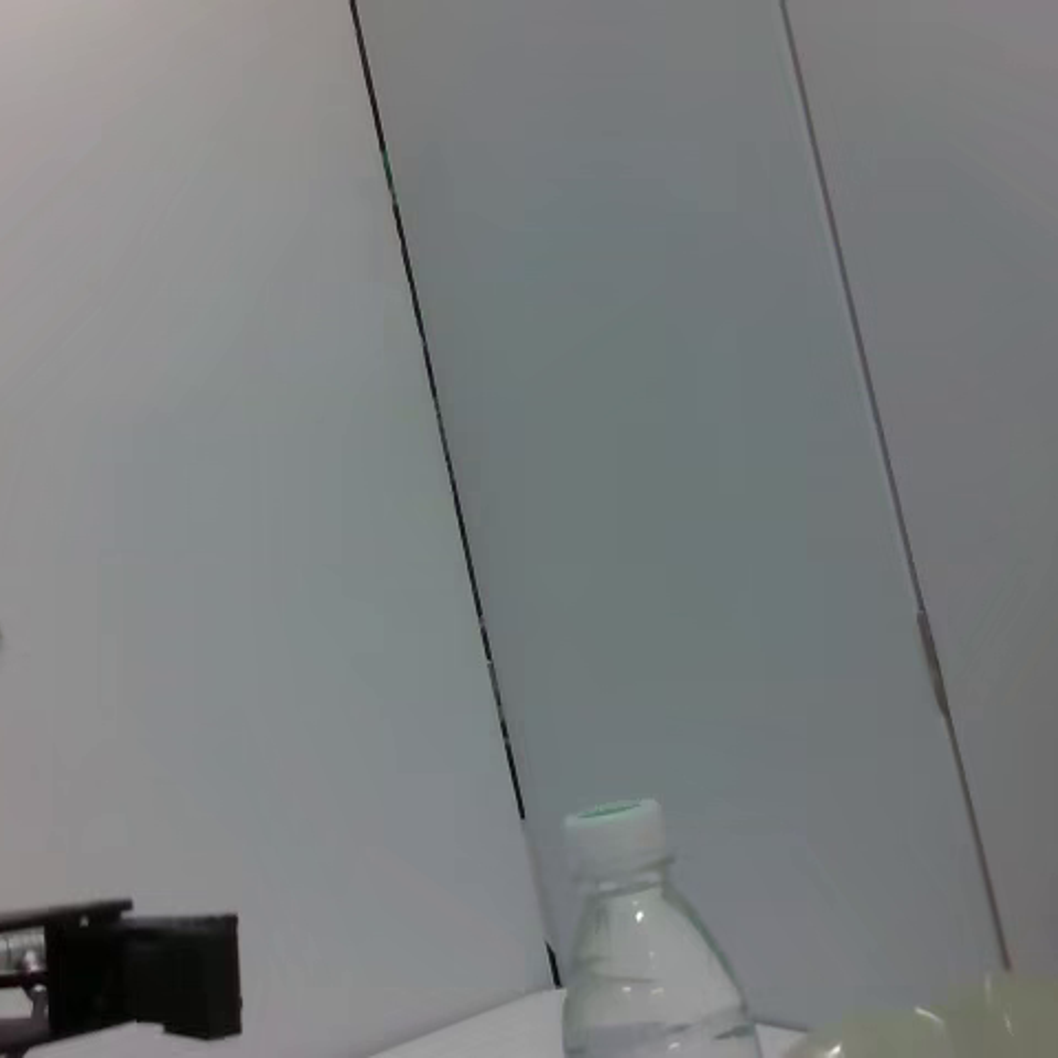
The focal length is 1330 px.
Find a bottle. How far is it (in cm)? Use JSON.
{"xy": [653, 992], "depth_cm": 39.6}
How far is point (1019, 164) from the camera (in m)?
0.55
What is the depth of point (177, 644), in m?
0.85
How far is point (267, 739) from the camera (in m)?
0.86
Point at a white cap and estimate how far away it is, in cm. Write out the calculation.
Position in the image: (616, 838)
Edge pixels: (567, 848), (662, 829)
Size in pixels = sqrt((662 - 567)**2 + (848 - 829)**2) = 97 px
Real size ~ 3.0 cm
Depth = focal length * real size / size in pixels = 1330 * 3.0 / 97 = 41.1 cm
